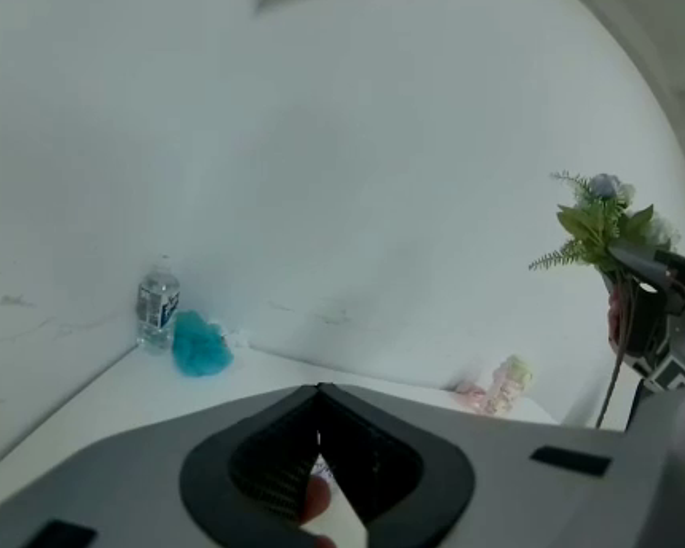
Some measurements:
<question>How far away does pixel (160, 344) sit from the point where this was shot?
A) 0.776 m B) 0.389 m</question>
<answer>B)</answer>
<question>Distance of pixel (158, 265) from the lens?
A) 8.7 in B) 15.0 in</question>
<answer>B)</answer>
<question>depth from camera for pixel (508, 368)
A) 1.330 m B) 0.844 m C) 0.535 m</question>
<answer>C)</answer>
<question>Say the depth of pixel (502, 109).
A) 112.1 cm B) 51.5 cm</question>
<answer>B)</answer>
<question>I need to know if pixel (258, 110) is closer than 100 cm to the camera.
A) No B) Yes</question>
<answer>B)</answer>
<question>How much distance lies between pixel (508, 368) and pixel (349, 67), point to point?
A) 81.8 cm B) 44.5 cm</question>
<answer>A)</answer>
